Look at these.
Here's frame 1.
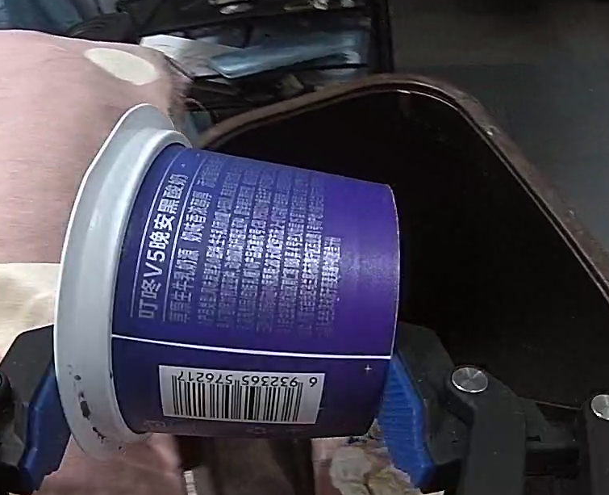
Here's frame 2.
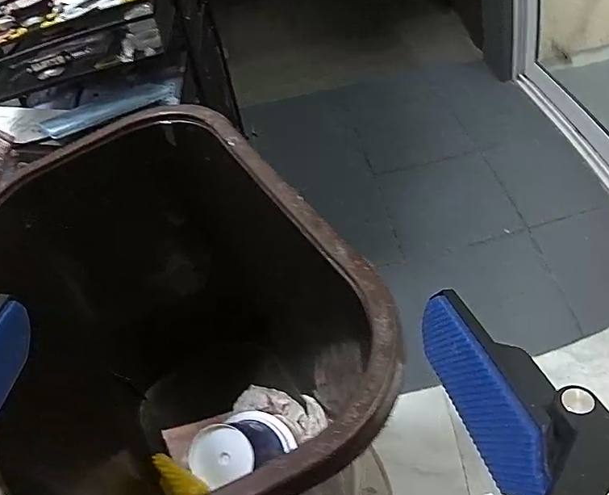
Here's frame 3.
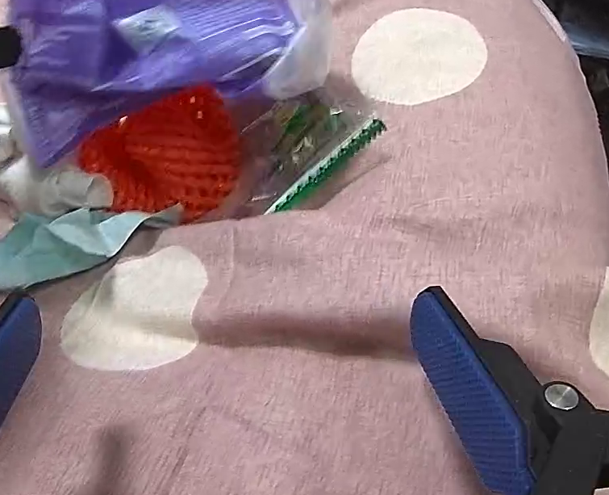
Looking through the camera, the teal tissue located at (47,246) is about 186 mm away.
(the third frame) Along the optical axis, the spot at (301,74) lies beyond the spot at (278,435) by 54 mm.
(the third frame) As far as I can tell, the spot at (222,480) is 121 mm from the camera.
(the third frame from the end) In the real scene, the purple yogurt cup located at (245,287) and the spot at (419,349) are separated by 38 mm, point to point.
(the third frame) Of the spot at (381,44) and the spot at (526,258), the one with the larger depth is the spot at (381,44).
